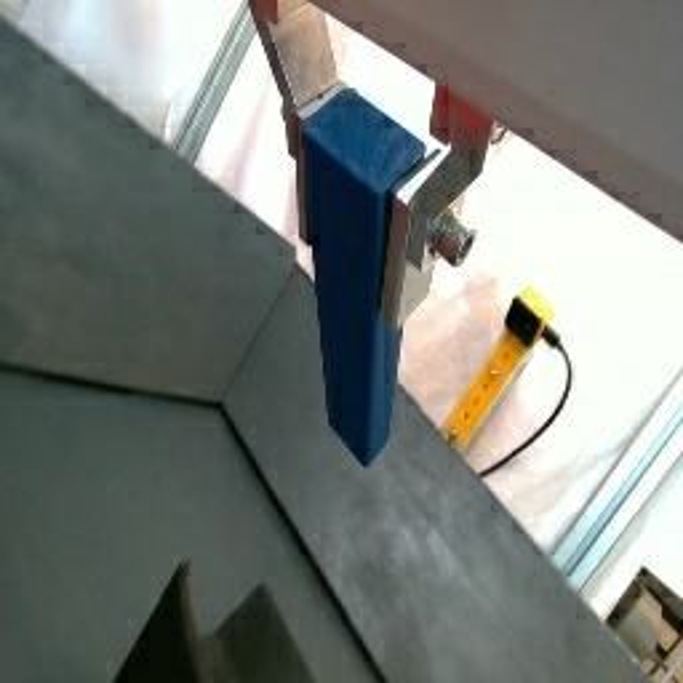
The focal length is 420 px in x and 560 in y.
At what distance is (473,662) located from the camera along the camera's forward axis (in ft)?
1.27

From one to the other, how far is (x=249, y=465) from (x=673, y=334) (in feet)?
1.69

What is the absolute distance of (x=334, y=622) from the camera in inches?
15.63

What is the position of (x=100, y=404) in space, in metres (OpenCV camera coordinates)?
(-0.210, 0.040, 0.374)

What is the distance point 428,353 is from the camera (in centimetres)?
62.5

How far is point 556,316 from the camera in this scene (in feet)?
1.82

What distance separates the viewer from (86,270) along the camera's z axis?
37.4 cm

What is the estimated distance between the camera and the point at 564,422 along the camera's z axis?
538mm

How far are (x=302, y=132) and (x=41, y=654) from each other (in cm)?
24.0

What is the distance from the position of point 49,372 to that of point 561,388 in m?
0.57

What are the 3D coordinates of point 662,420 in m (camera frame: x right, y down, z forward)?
(0.371, 0.064, 0.465)

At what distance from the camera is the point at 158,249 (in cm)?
44.2

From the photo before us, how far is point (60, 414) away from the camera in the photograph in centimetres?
33.4

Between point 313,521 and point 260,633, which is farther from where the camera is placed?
point 313,521

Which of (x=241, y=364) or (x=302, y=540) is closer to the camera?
(x=302, y=540)

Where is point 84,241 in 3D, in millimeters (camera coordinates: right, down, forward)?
(-225, -70, 373)

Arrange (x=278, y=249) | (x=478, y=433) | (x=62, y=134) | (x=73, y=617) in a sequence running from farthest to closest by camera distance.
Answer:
(x=278, y=249) > (x=478, y=433) > (x=62, y=134) > (x=73, y=617)

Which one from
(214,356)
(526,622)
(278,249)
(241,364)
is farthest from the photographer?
(278,249)

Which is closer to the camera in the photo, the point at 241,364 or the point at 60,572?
the point at 60,572

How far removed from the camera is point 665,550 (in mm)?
465

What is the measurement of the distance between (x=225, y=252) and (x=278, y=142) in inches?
15.47

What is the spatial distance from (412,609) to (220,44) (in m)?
0.94

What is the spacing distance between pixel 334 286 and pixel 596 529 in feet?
1.59
